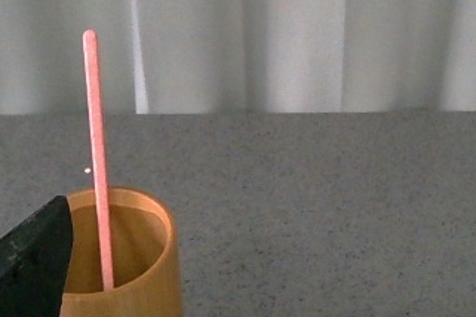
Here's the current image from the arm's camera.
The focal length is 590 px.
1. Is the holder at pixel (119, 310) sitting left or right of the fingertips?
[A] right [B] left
B
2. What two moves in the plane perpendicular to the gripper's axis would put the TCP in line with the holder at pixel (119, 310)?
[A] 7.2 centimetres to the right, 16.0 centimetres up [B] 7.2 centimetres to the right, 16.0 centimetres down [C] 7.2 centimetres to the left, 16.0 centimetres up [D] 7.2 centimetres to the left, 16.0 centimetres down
D
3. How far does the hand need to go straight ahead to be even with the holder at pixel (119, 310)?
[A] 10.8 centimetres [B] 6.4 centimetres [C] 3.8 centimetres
A
